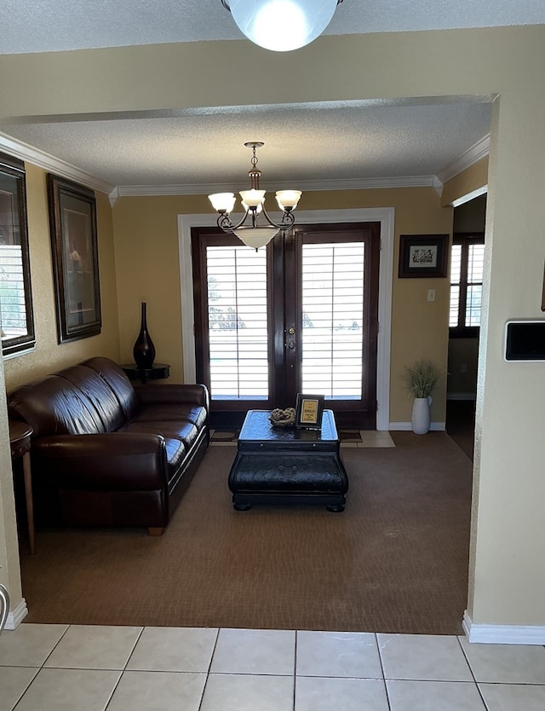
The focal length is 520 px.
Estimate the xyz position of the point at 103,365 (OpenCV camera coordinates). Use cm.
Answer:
(-140, 8, 430)

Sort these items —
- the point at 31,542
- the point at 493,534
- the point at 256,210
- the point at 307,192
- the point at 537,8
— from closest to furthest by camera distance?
the point at 537,8 < the point at 493,534 < the point at 31,542 < the point at 256,210 < the point at 307,192

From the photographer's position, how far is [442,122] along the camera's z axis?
3.00 m

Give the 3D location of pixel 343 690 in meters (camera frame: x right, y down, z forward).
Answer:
(0.27, 1.26, 1.96)

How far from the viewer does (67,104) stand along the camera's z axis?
2.07m

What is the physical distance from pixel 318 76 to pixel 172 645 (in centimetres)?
238

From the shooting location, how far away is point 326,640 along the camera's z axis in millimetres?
2227

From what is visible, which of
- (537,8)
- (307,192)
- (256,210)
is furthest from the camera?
(307,192)

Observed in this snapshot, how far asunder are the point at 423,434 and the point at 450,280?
59.3 inches

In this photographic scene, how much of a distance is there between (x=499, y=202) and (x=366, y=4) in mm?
842

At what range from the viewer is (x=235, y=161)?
399cm

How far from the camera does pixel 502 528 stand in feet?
7.14

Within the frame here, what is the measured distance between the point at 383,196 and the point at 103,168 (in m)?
2.53

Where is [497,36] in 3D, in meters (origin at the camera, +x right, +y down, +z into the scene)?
(0.83, -1.17, 1.90)

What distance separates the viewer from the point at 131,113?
6.84 ft

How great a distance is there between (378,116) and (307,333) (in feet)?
8.35

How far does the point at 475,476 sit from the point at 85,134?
2.90 m

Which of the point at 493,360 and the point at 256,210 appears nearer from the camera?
the point at 493,360

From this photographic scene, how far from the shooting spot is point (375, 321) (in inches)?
200

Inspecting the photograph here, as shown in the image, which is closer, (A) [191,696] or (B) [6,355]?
(A) [191,696]

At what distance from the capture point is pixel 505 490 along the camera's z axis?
2.15 m

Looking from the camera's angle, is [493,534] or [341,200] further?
[341,200]

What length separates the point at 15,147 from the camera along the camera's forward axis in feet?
11.0
